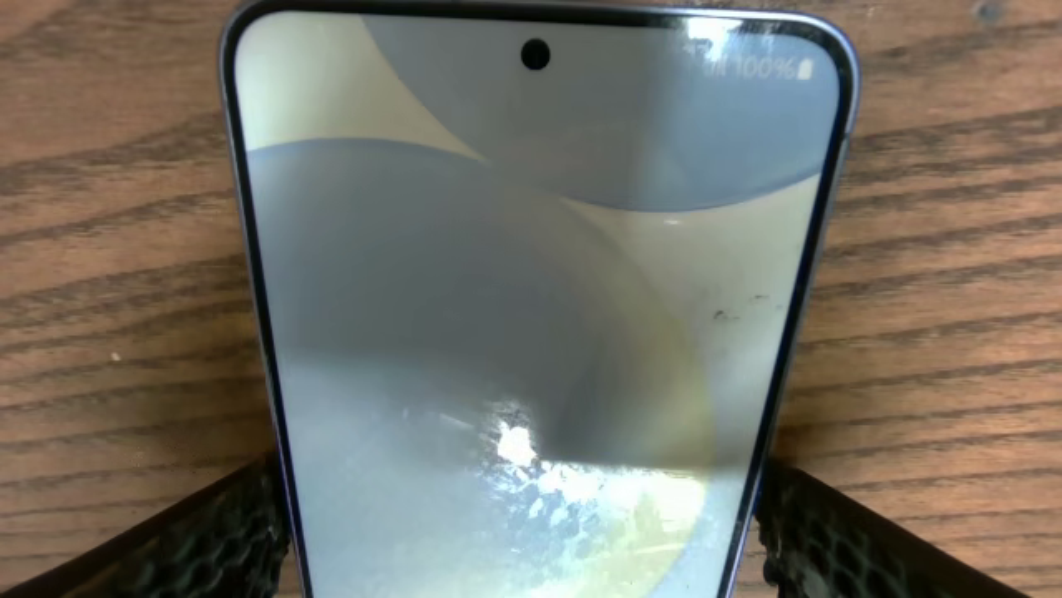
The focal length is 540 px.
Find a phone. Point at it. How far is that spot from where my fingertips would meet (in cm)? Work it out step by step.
Where the fingertips would meet: pixel (527, 491), depth ≈ 9.5 cm
Phone: pixel (536, 175), depth ≈ 6.8 cm
Ahead = object depth − fingertip depth = 6.8 − 9.5 = -2.7 cm
Right of the fingertips ≈ 0.1 cm
Down from the fingertips ≈ -4.9 cm
Total distance = √(ahead² + right² + down²) = √((-2.7)² + 0.1² + (-4.9)²) = 5.6 cm
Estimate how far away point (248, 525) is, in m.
0.084
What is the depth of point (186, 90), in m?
0.072
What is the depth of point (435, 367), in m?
0.079
